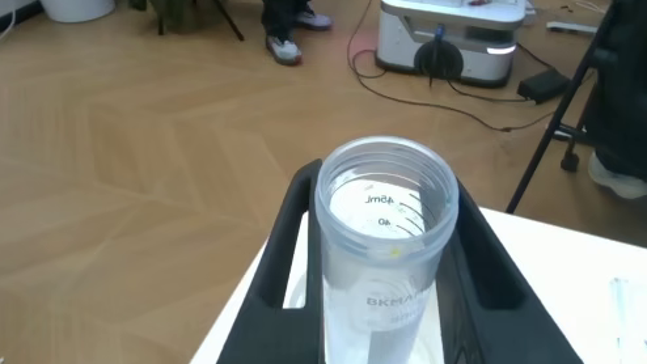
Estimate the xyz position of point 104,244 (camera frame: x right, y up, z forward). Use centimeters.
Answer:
(-62.1, -17.7, 121.2)

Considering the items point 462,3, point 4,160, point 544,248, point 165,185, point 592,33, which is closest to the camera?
point 544,248

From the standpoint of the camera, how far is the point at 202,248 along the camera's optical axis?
1193 mm

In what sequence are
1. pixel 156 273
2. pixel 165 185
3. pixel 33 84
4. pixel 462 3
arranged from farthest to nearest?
pixel 33 84, pixel 462 3, pixel 165 185, pixel 156 273

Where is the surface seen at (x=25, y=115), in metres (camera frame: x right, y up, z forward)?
(-1.163, 0.258, 1.690)

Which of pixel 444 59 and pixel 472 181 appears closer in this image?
pixel 472 181

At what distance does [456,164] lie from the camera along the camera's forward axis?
1426 mm

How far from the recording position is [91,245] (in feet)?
3.967

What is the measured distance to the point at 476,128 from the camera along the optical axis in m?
1.567

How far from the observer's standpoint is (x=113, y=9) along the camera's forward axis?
242.0cm

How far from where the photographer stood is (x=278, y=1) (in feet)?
6.117

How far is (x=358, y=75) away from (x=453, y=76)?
1.331 ft

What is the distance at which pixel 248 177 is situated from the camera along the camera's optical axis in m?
1.400

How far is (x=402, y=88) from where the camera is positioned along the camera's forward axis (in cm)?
178.1

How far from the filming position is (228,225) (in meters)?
1.247

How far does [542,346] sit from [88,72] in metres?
2.213

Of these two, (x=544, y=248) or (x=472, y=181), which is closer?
(x=544, y=248)

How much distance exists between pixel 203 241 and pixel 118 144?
60.1 cm

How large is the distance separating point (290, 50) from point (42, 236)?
120.8cm

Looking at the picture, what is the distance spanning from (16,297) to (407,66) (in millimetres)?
1591

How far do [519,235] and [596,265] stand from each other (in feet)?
0.171

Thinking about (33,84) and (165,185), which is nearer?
(165,185)

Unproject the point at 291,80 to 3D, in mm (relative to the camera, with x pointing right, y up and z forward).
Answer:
(-135, 436, 1841)
